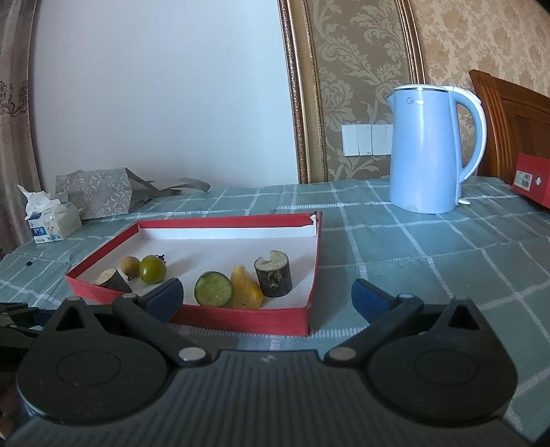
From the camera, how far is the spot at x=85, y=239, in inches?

18.3 in

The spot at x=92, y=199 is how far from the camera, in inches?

22.5 in

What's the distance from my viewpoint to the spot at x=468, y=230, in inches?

12.6 in

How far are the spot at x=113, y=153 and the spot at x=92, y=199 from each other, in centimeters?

37.4 cm

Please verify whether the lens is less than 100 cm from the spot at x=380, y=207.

yes

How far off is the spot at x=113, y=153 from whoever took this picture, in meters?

0.856 m

